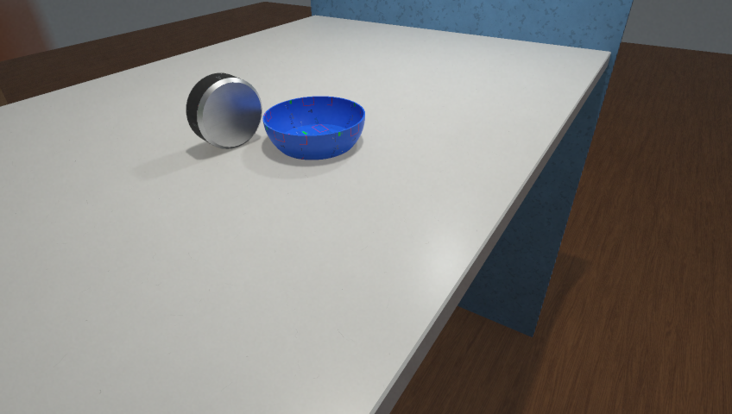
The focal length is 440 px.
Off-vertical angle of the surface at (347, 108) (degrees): 10°
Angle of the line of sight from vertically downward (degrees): 56°
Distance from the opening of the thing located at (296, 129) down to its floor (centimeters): 3.4 cm
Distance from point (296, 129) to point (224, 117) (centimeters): 9.8 cm
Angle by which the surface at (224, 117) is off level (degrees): 90°
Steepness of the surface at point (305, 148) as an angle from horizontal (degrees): 72°
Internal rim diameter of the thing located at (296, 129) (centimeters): 11.9 cm
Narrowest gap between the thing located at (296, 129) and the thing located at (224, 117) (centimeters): 0.6 cm
